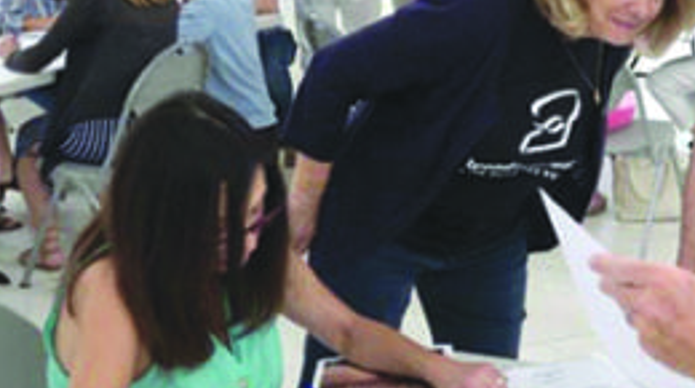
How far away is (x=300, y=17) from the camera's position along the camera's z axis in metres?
5.55

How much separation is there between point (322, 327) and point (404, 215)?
0.79 ft

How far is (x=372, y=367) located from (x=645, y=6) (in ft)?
2.37

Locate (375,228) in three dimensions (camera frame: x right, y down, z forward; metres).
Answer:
(0.05, 0.06, 1.99)

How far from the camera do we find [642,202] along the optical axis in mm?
4707

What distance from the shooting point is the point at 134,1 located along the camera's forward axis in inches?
163

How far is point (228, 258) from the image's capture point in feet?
5.26

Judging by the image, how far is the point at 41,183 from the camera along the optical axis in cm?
468

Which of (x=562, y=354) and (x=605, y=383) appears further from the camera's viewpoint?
(x=562, y=354)

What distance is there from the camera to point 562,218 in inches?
51.8

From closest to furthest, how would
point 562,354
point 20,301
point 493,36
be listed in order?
1. point 493,36
2. point 562,354
3. point 20,301

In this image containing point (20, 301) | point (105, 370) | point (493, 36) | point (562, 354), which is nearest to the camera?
point (105, 370)

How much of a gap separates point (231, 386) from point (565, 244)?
24.3 inches

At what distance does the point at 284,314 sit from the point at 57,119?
2.45m

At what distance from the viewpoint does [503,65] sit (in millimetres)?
1858

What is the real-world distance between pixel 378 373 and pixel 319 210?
408 mm

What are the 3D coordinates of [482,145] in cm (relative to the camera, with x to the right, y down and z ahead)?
(22, -8, 191)

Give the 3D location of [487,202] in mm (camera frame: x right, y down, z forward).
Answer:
(245, 15, 2009)

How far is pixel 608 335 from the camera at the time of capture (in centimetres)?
126

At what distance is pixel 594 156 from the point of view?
203 cm

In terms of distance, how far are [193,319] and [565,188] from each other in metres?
0.77

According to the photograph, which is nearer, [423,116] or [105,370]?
[105,370]

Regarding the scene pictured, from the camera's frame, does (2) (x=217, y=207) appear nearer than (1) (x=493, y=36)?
Yes
